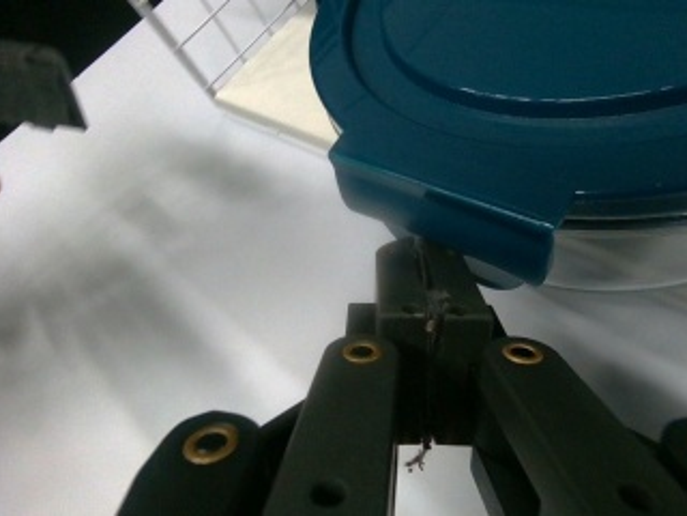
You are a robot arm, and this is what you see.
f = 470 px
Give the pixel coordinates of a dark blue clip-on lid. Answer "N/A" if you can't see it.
[582, 97]
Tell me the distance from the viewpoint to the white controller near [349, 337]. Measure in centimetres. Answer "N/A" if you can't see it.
N/A
